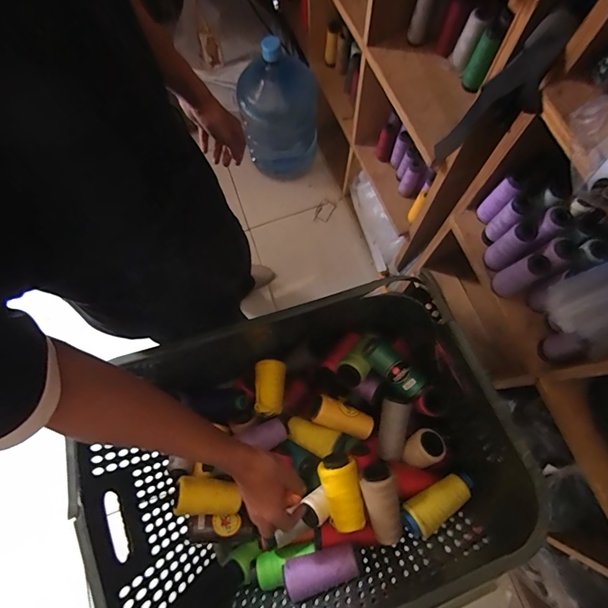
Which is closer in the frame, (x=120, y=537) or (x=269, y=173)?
(x=120, y=537)

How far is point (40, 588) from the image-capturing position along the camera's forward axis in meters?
1.15

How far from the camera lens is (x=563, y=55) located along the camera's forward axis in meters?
0.43

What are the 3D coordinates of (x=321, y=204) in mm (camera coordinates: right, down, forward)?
(70, -386, 1459)

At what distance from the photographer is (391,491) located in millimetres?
549

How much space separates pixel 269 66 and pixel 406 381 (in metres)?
0.98

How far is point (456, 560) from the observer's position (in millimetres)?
490

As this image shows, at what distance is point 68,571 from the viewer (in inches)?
46.42

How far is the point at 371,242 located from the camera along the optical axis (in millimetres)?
1341

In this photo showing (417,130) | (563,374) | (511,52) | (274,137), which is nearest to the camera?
(511,52)

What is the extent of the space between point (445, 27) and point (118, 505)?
39.94 inches

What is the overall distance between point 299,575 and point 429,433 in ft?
0.95

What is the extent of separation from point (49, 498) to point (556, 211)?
1.66 meters

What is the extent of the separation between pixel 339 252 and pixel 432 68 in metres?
0.70

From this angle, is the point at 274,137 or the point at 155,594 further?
the point at 274,137

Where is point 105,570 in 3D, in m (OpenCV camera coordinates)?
(-0.246, 0.330, 0.467)

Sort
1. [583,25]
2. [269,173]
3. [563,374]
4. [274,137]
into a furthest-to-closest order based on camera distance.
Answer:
[269,173]
[274,137]
[563,374]
[583,25]

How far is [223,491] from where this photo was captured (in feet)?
2.08

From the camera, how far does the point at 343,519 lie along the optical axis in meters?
0.55

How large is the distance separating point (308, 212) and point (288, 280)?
28.6cm

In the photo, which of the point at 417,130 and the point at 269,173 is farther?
the point at 269,173

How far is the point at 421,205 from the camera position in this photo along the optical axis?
96.5 centimetres

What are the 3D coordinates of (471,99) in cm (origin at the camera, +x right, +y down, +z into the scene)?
(33.4, -40.7, 75.3)
